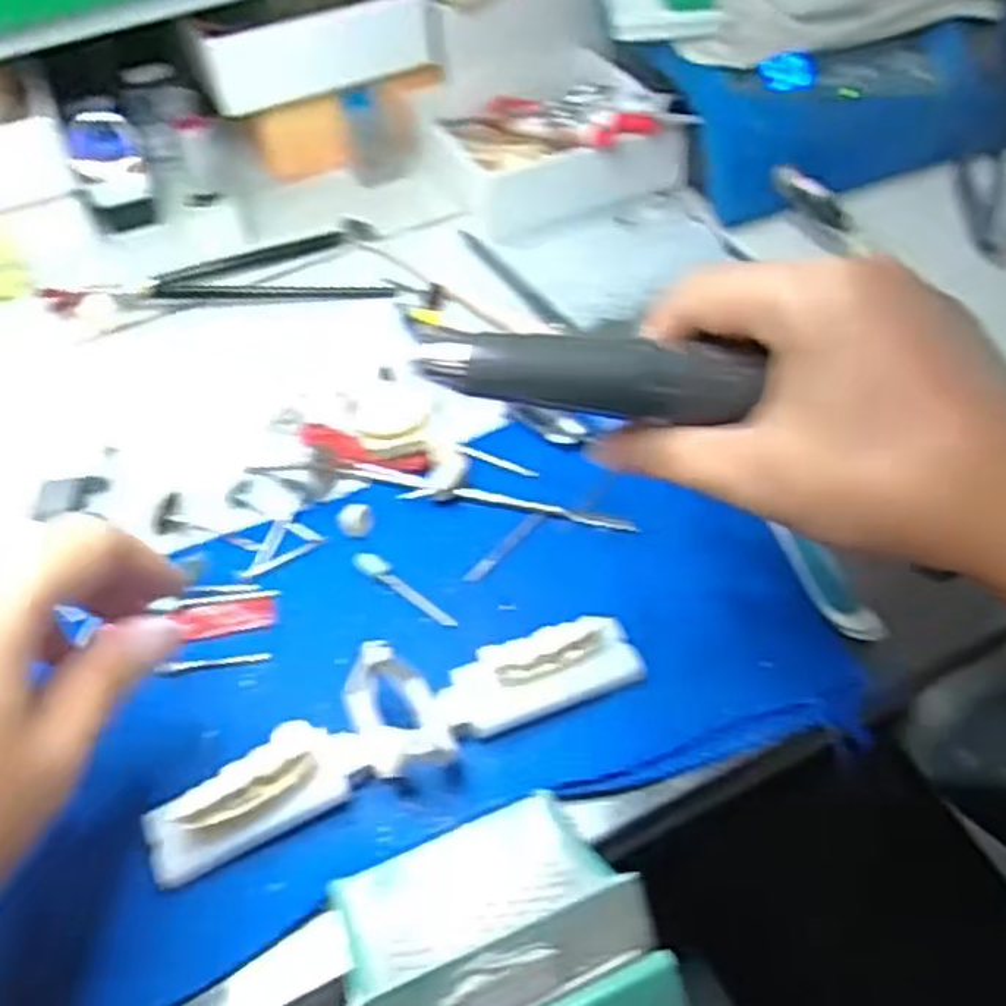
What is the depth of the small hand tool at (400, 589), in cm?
38.7
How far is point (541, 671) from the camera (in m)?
0.332
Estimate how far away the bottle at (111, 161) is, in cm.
57.7
